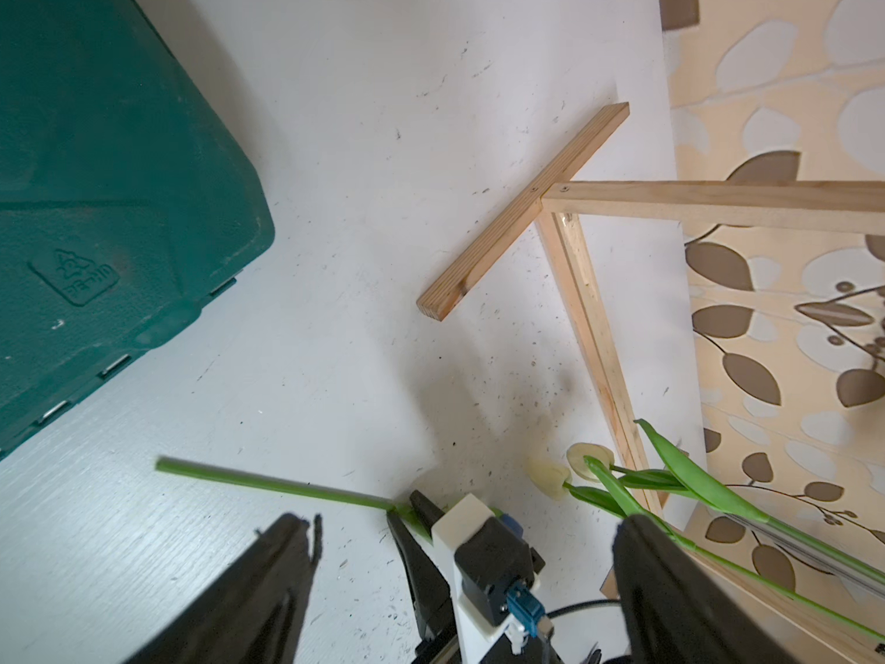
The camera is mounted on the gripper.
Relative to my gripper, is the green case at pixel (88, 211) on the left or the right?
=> left
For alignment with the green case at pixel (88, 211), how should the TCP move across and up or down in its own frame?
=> left 12.6cm / up 5.8cm
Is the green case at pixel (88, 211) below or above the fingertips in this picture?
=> above
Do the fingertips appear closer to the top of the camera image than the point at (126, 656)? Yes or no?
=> yes
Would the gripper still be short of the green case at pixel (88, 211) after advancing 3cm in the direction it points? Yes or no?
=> yes
